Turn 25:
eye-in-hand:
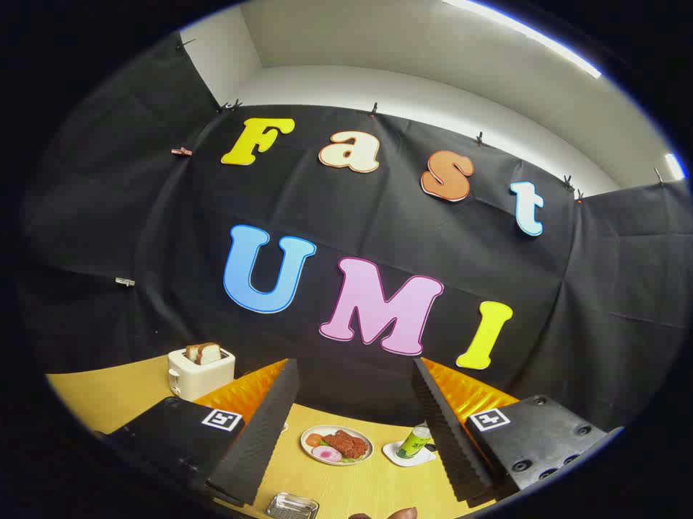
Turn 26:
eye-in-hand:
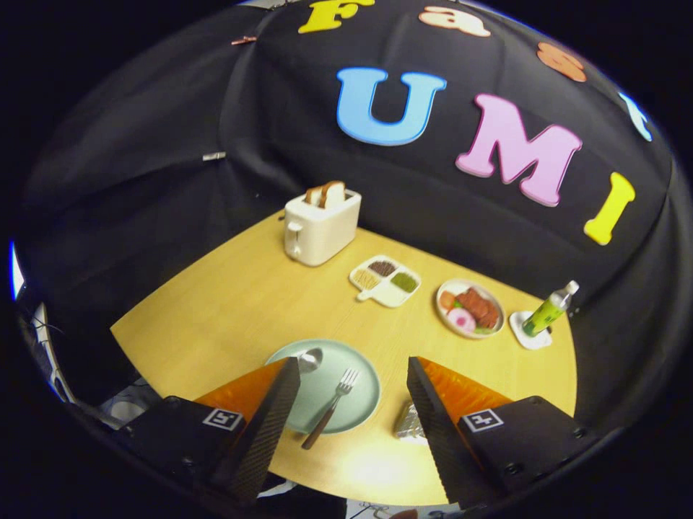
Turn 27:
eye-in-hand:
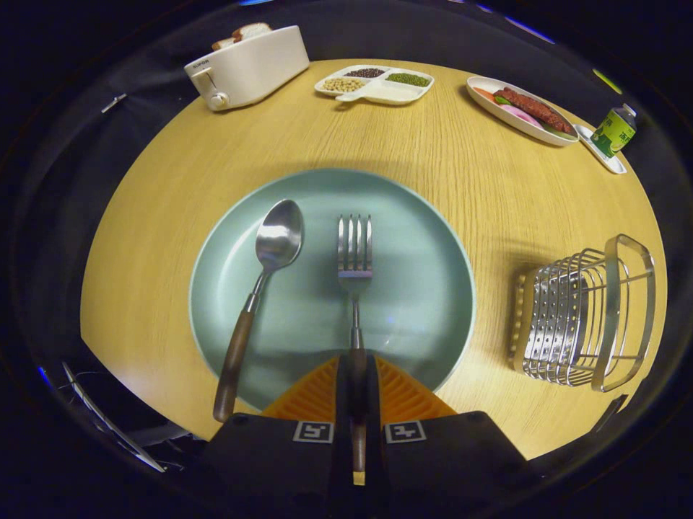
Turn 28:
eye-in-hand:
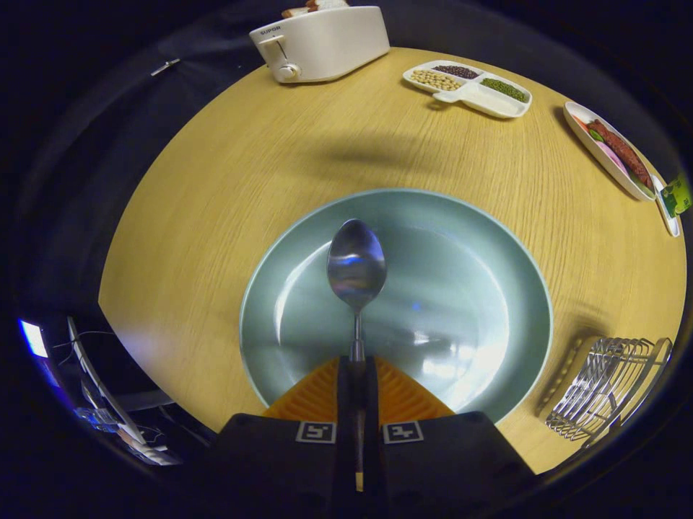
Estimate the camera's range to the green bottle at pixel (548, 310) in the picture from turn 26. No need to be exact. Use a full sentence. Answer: Measured from the camera, the green bottle at pixel (548, 310) in the picture from turn 26 is 39 cm away.
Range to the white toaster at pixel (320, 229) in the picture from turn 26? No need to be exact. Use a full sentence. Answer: Relative to the camera, the white toaster at pixel (320, 229) in the picture from turn 26 sits at a depth of 57 cm.
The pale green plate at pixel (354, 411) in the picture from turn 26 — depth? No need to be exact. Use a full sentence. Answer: In camera coordinates, the pale green plate at pixel (354, 411) in the picture from turn 26 has a depth of 31 cm.
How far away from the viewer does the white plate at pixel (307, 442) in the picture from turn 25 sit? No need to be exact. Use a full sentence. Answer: The white plate at pixel (307, 442) in the picture from turn 25 is at a depth of 45 cm.
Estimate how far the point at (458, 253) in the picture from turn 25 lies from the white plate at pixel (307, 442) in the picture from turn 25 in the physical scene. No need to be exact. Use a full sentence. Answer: The distance from the white plate at pixel (307, 442) in the picture from turn 25 to the point at (458, 253) in the picture from turn 25 is 84 cm.
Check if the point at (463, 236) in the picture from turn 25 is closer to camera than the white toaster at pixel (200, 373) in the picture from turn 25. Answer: No
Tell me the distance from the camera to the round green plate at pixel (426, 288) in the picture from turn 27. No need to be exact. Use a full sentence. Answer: By my estimate, the round green plate at pixel (426, 288) in the picture from turn 27 is 16 cm from the camera.
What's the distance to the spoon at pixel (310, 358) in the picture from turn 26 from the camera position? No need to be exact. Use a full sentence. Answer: The spoon at pixel (310, 358) in the picture from turn 26 appears at a camera distance of 40 cm.
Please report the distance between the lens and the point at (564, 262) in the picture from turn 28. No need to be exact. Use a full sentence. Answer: The point at (564, 262) in the picture from turn 28 lies at roughly 13 cm from the camera.
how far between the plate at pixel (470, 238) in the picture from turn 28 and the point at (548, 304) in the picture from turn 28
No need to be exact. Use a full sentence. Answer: The straight-line distance between the plate at pixel (470, 238) in the picture from turn 28 and the point at (548, 304) in the picture from turn 28 is 8 cm.
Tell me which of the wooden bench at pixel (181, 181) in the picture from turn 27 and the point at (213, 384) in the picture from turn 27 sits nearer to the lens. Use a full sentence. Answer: For the wooden bench at pixel (181, 181) in the picture from turn 27 versus the point at (213, 384) in the picture from turn 27, closer to the camera is the point at (213, 384) in the picture from turn 27.
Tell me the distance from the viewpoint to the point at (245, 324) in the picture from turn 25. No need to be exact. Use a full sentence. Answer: Measured from the camera, the point at (245, 324) in the picture from turn 25 is 79 cm away.
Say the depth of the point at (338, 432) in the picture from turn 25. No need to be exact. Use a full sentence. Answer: Along the camera's viewing axis, the point at (338, 432) in the picture from turn 25 is 51 cm out.
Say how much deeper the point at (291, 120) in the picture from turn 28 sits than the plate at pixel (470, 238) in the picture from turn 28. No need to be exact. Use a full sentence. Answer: The depth of the point at (291, 120) in the picture from turn 28 exceeds that of the plate at pixel (470, 238) in the picture from turn 28 by 9 cm.
